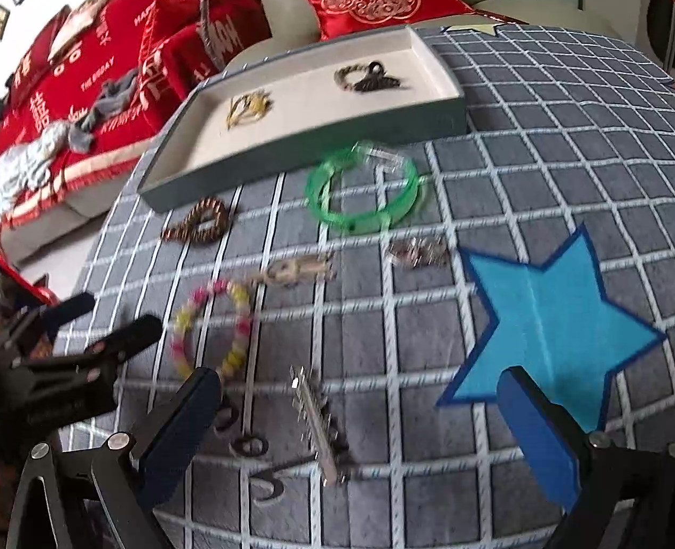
Of the point at x=526, y=393 and the point at x=125, y=156, the camera is farther from the point at x=125, y=156.
Measured point to point, the point at x=420, y=270 and the point at x=93, y=296 are 26 cm apart.
A straight line from the point at x=372, y=378 to the point at x=526, y=393 would be 8 cm long.
The distance from the point at x=561, y=187 to the point at x=125, y=156 is 123 cm.
Along the camera's viewing axis, the point at x=93, y=296 is 22 cm out.
The point at x=302, y=311 lies at roughly 18 cm from the camera.
